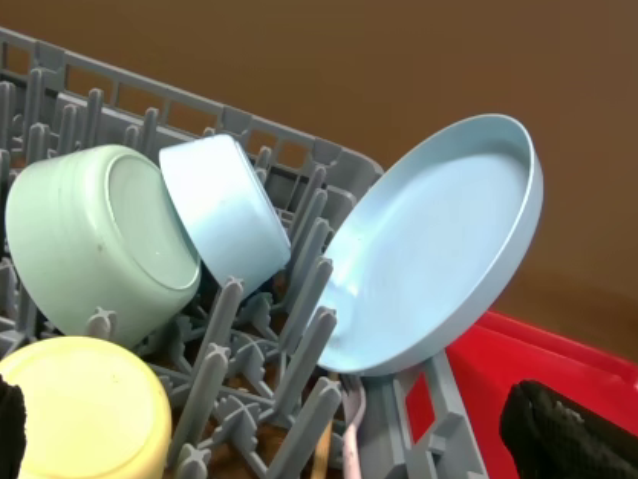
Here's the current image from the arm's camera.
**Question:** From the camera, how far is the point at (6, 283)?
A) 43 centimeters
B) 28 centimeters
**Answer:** B

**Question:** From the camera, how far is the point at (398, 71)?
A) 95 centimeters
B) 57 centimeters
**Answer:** B

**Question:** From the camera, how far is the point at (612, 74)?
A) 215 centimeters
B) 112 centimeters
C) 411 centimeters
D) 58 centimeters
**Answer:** D

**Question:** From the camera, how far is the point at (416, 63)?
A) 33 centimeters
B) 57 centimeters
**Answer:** B

